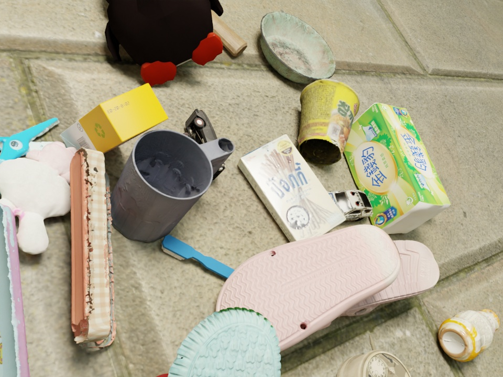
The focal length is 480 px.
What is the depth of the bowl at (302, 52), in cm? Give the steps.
Opposite edges: (263, 16), (329, 77)
Real size ~ 16.2 cm
Apparent size = sqrt((329 - 263)**2 + (77 - 16)**2) = 90 px
Depth = focal length * real size / apparent size = 480 * 16.2 / 90 = 86.4 cm
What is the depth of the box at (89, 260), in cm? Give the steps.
Opposite edges: (91, 150), (93, 348)
Real size ~ 18.9 cm
Apparent size = sqrt((93 - 91)**2 + (348 - 150)**2) = 198 px
Depth = focal length * real size / apparent size = 480 * 18.9 / 198 = 45.8 cm
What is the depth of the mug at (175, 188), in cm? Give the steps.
Opposite edges: (190, 138), (124, 236)
Real size ~ 13.1 cm
Apparent size = sqrt((190 - 124)**2 + (236 - 138)**2) = 118 px
Depth = focal length * real size / apparent size = 480 * 13.1 / 118 = 53.3 cm
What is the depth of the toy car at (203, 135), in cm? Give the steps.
Opposite edges: (190, 115), (224, 170)
Real size ~ 8.4 cm
Apparent size = sqrt((224 - 190)**2 + (170 - 115)**2) = 65 px
Depth = focal length * real size / apparent size = 480 * 8.4 / 65 = 62.0 cm
